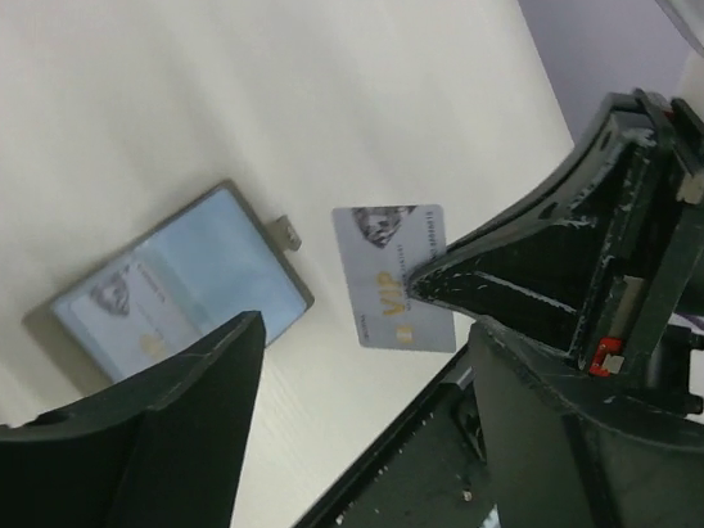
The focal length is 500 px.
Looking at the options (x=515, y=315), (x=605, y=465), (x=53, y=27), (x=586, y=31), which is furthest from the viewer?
(x=586, y=31)

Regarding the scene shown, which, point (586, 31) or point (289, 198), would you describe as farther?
point (586, 31)

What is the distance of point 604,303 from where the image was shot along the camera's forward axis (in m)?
0.18

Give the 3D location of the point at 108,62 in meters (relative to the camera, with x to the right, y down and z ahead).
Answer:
(-0.143, -0.119, 0.295)

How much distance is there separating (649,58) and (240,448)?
24.23 inches

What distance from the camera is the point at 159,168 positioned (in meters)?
0.31

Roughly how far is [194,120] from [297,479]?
0.814 ft

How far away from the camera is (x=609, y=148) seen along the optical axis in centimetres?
17.0

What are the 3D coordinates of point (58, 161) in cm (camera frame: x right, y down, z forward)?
(-16.1, -5.6, 27.5)

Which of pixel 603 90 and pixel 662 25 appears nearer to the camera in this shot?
pixel 662 25

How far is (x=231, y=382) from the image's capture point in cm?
11.5

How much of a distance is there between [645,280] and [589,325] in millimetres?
30

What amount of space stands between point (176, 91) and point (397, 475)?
0.32 metres

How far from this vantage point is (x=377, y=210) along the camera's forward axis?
0.23m

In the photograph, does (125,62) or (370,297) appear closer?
(370,297)

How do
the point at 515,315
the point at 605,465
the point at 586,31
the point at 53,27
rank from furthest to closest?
the point at 586,31, the point at 53,27, the point at 515,315, the point at 605,465

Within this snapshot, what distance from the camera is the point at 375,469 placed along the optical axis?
0.38 meters

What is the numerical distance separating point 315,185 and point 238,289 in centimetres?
10.3

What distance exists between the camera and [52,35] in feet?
0.92

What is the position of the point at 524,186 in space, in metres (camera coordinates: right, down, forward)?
(0.183, -0.082, 0.528)

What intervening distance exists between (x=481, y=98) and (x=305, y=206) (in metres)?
0.24

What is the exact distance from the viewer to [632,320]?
18.5cm

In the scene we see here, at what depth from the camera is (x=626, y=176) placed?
168 mm
